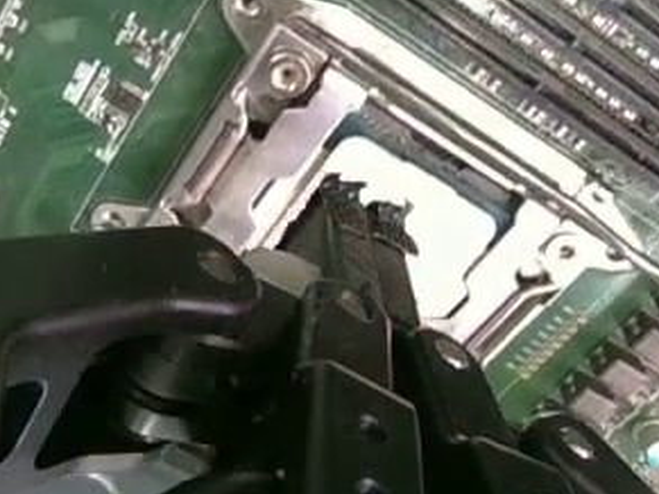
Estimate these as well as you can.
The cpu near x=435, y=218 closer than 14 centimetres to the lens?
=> no
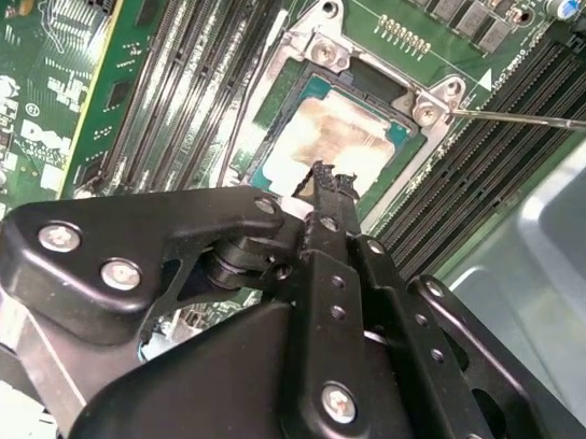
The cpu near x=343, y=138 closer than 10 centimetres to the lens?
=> no
